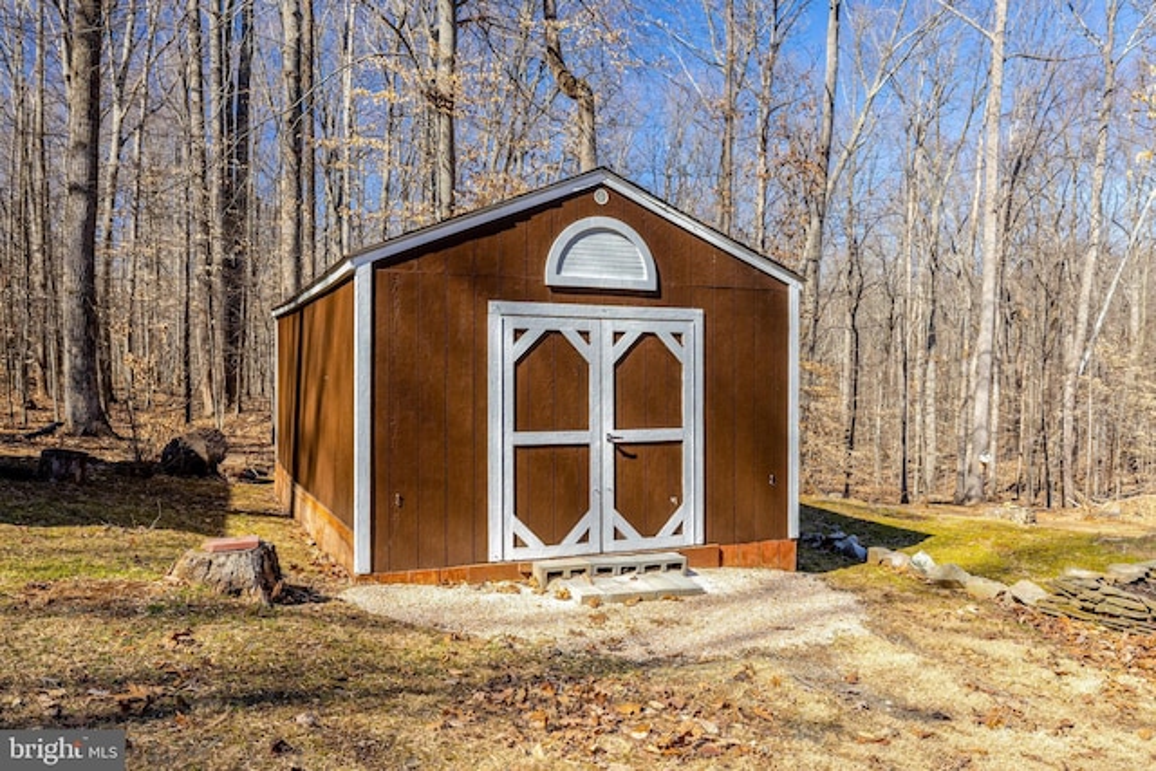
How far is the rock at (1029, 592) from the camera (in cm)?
718.0
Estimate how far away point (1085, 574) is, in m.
7.676
